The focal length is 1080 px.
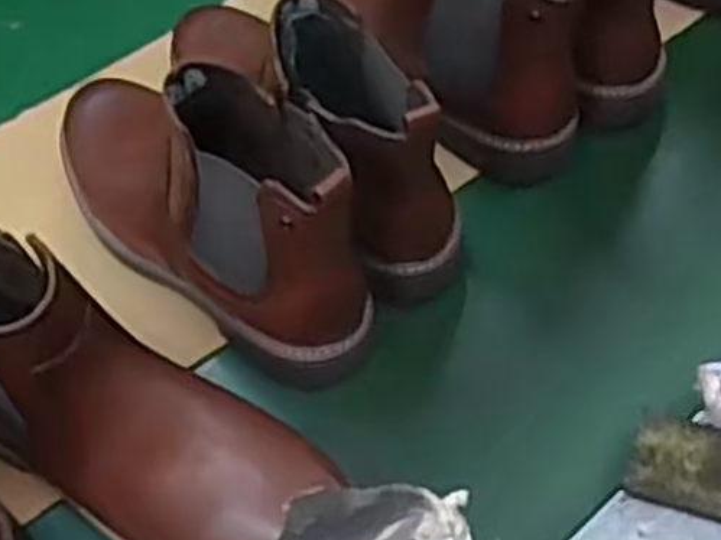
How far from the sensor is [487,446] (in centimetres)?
61.5

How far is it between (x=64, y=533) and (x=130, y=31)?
428 mm

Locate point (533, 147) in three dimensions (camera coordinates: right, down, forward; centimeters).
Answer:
(11.4, -8.0, 70.2)

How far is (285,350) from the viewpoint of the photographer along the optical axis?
638mm

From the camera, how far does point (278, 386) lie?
661mm

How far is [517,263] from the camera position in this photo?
74.0 centimetres

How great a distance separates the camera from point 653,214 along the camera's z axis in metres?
0.750

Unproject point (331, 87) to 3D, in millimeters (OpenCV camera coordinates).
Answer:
(-17, -109, 641)

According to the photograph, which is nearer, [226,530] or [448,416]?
[226,530]

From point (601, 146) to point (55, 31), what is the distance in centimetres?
44.5

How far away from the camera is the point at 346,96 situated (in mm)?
643

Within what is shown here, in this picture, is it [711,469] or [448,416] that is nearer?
[711,469]

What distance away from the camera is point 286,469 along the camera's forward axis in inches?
22.14

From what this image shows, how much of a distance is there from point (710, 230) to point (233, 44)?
358mm

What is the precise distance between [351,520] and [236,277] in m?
0.196

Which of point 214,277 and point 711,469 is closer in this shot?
point 711,469

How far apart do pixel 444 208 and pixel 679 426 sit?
0.194 m

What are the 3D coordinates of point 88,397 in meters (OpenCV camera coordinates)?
(-0.134, 0.063, 0.540)

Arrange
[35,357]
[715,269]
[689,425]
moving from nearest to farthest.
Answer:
1. [35,357]
2. [689,425]
3. [715,269]

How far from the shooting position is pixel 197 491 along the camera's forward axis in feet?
1.832

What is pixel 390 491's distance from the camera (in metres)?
0.472

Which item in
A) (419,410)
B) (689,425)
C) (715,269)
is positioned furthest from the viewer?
(715,269)

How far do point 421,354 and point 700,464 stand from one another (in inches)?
7.05
